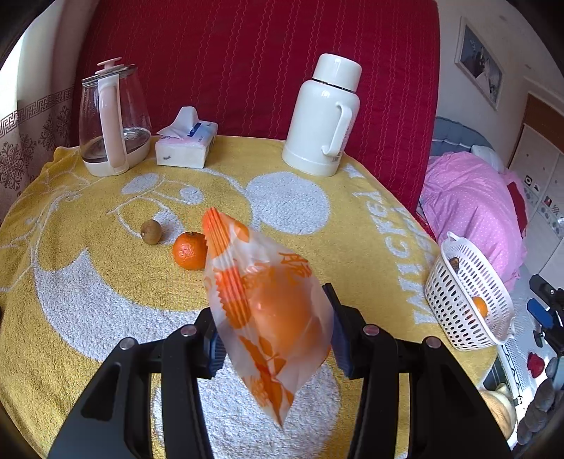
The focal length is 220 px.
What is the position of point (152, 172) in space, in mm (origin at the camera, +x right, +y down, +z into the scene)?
(-215, -102, 310)

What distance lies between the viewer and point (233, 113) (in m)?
0.675

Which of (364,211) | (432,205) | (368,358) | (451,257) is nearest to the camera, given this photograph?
(368,358)

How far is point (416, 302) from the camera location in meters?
0.230

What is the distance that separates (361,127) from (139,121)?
2.722ft

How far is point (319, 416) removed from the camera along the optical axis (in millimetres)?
126

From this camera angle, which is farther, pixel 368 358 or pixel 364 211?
pixel 364 211

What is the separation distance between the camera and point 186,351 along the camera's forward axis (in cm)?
6.3

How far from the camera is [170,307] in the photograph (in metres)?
0.170

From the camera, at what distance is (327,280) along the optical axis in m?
0.233

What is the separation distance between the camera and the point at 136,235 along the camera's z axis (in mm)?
215

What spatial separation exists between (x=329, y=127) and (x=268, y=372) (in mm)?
376

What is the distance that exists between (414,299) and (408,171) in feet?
3.132

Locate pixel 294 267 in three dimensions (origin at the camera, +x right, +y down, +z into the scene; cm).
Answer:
(0.6, 1.4, 8.6)

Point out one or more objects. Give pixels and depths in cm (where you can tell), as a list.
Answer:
- yellow towel (88,268)
- small brown fruit (152,231): 20.3 cm
- glass kettle (111,119)
- tissue pack (186,142): 31.2 cm
- white thermos (325,117): 33.6 cm
- bagged orange (282,317): 7.1 cm

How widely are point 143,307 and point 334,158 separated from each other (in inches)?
15.71

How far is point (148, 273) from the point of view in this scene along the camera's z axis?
0.187 meters

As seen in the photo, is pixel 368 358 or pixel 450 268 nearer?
pixel 368 358
